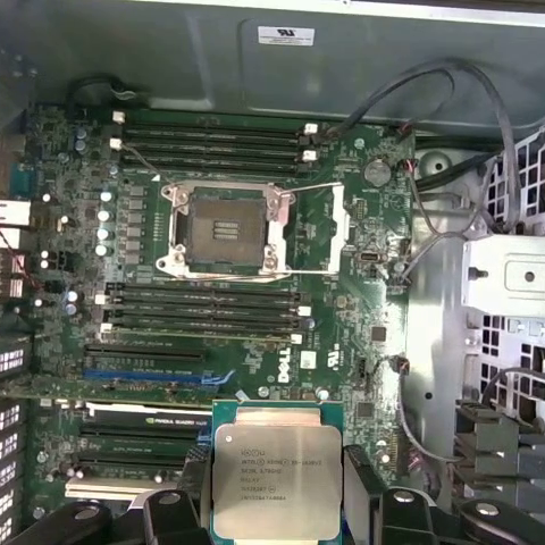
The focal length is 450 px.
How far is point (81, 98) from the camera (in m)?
0.334
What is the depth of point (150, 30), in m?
0.245
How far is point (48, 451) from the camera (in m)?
0.338
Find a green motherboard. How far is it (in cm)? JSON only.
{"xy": [217, 256], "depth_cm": 34.2}
